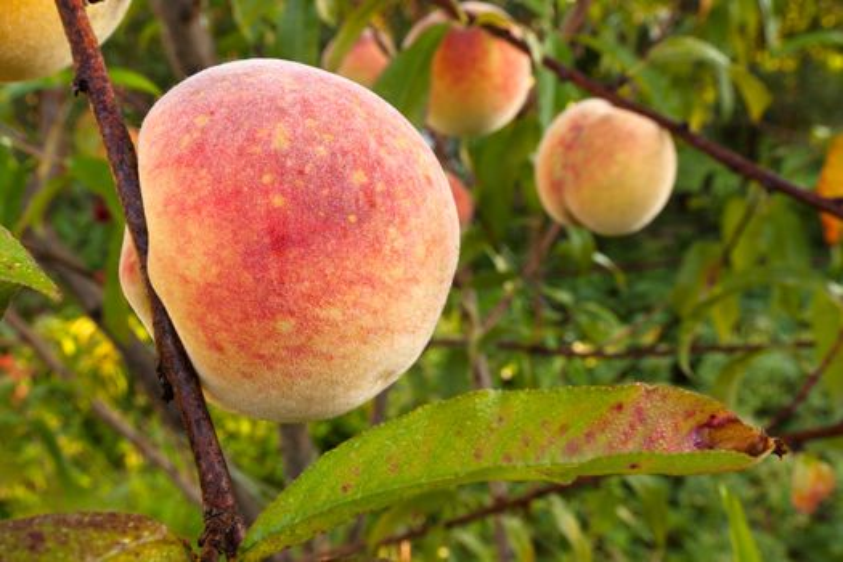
(1) Of the spot at (373, 331) and the small peach at pixel (604, 169), which lies nearer to the camera?
Solution: spot at (373, 331)
(2) For this image, is the large peach at pixel (293, 236) less than 80 centimeters away from the camera? Return a boolean.
Solution: True
(3) What depth would a depth sensor at the camera report for the green leaf at pixel (511, 452)? [centimeters] Leave out the unit.
Solution: 29.6
(4) I need to know: is the spot at (309, 400) over 49 centimeters from the camera? Return a boolean.
Solution: False
(5) Say the depth of the spot at (376, 270). [centimeters] Leave out the unit.
Solution: 31.4
